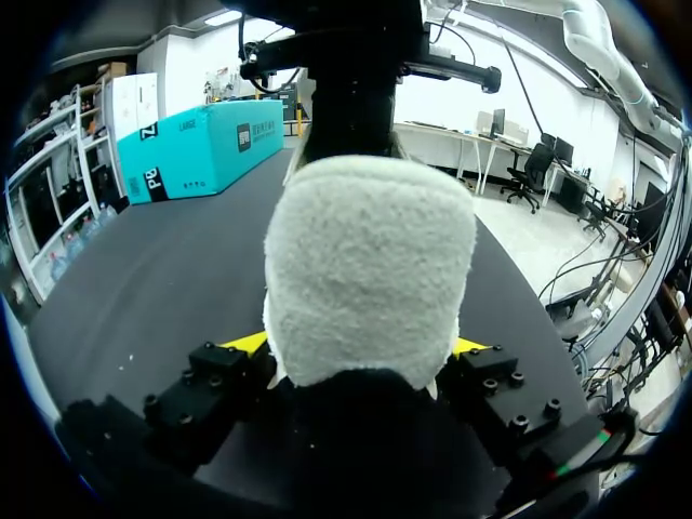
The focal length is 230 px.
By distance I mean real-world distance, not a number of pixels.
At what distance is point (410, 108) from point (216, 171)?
298.7cm

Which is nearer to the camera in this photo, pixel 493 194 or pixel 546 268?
pixel 546 268

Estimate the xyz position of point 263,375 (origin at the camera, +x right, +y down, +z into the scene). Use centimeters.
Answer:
(-3.7, 5.2, 8.1)

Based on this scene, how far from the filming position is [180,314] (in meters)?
0.14

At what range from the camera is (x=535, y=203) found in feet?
7.91

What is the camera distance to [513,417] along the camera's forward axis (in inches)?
1.52

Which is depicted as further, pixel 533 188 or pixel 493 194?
pixel 493 194

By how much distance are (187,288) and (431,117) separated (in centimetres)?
327.1

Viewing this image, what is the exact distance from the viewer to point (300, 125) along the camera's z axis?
6.933ft

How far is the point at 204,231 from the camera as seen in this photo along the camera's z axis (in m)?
0.23

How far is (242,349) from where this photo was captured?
0.08 metres

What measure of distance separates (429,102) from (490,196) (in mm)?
1487

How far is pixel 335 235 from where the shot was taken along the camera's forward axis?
0.175ft

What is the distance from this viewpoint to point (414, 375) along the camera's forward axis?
0.06 metres

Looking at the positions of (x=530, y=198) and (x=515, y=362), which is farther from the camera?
(x=530, y=198)

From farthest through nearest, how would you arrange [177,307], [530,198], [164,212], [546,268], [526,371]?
1. [530,198]
2. [546,268]
3. [164,212]
4. [177,307]
5. [526,371]

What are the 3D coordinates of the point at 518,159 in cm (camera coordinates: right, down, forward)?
(244.0, -138.2, 245.7)

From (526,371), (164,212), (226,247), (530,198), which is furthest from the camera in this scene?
(530,198)

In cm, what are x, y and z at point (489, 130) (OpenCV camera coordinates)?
(199.8, -179.5, 250.2)

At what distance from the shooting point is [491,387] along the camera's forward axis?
0.180 ft

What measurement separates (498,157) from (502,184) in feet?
1.50

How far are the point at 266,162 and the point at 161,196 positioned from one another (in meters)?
0.26

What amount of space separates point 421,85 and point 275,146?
109.99 inches
